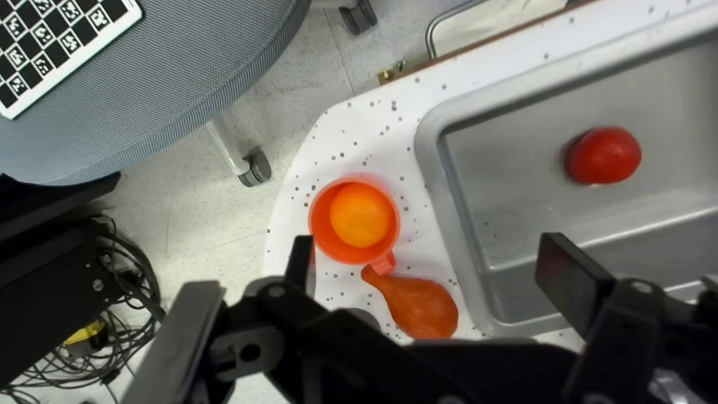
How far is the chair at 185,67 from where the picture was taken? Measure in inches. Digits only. 15.0
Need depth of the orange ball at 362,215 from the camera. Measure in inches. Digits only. 10.2
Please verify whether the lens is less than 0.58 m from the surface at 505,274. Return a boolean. True
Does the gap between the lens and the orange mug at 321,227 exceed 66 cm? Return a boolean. False
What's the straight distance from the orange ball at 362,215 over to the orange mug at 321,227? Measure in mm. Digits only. 29
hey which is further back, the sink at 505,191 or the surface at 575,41 sink at 505,191
